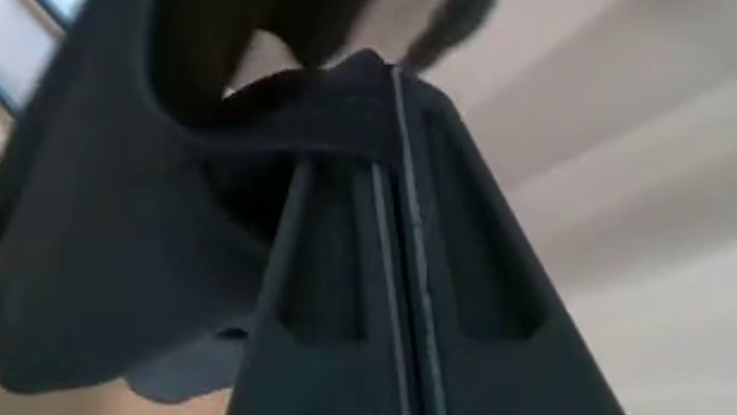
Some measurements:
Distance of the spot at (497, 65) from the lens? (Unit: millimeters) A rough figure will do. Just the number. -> 1007
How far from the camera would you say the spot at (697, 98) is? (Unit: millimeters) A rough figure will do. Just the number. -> 791
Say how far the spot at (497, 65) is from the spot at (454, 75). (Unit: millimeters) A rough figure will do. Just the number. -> 74
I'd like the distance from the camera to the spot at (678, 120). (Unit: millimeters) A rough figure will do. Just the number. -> 829
